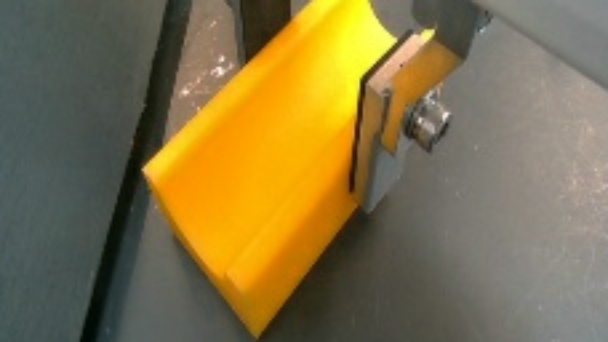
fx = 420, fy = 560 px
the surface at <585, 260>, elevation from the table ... 0.000 metres
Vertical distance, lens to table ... 0.127 metres
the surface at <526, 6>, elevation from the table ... 0.090 metres
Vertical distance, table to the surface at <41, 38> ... 0.037 metres
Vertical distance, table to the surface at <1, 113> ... 0.038 metres
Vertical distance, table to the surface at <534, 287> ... 0.000 metres
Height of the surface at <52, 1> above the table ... 0.038 metres
